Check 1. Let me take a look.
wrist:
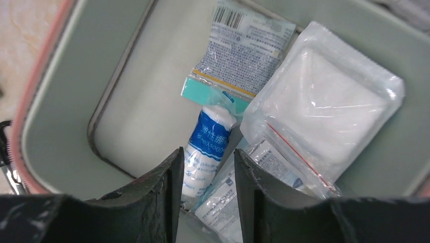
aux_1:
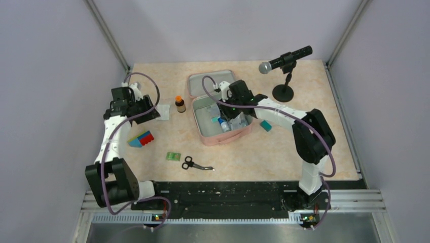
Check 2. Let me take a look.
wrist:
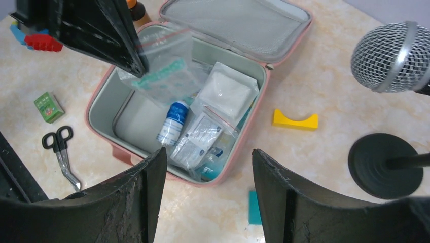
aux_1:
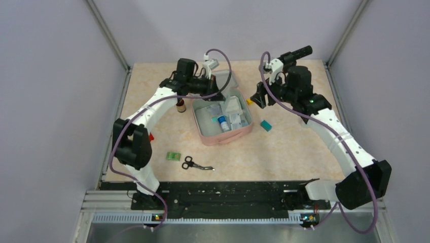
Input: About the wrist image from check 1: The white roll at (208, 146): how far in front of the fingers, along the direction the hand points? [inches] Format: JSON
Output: {"answer_in": 0.9}
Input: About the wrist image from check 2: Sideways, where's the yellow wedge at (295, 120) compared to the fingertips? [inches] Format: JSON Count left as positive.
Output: {"left_in": -6.0}
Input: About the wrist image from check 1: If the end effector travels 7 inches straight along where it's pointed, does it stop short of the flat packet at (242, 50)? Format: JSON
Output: {"answer": false}
